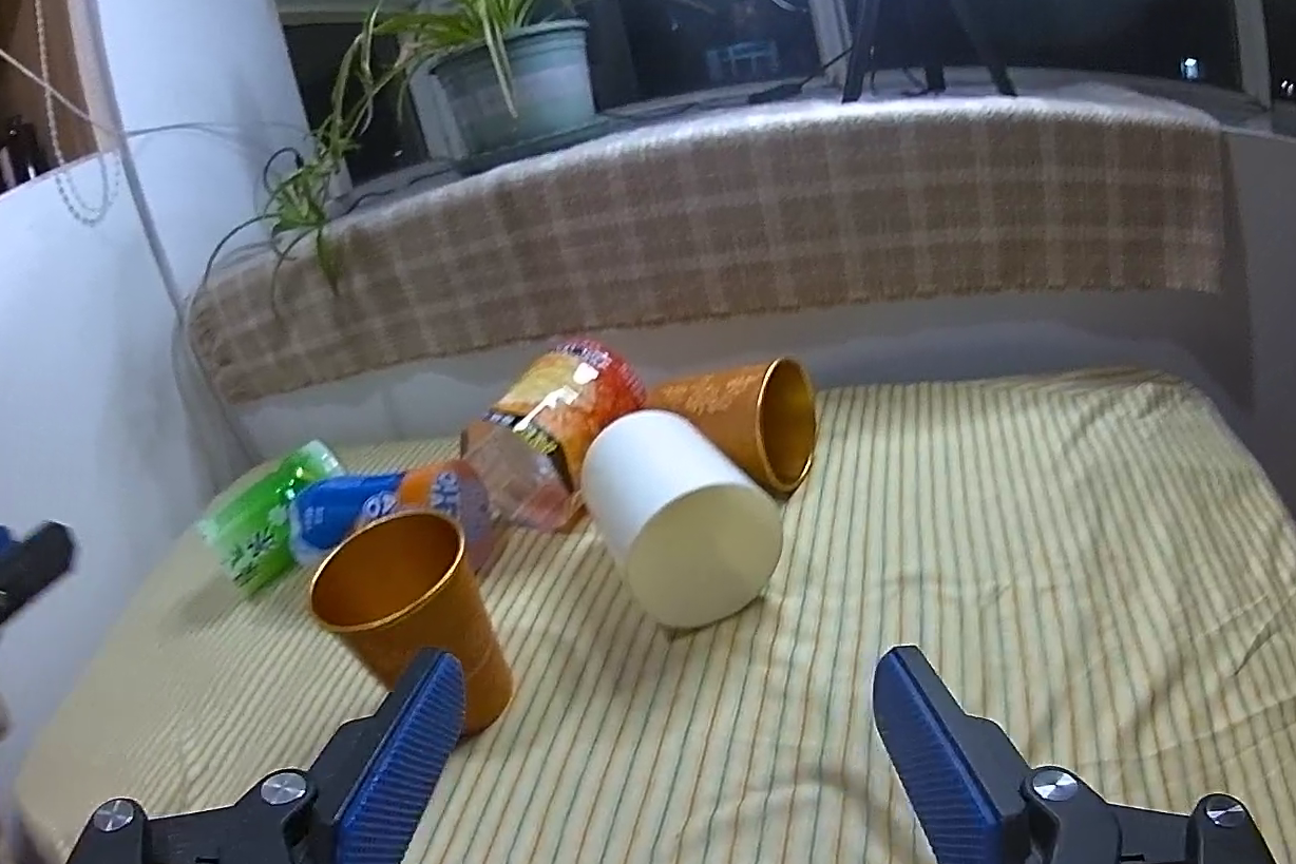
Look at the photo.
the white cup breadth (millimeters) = 66
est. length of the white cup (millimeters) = 110
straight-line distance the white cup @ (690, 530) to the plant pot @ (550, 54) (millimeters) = 443
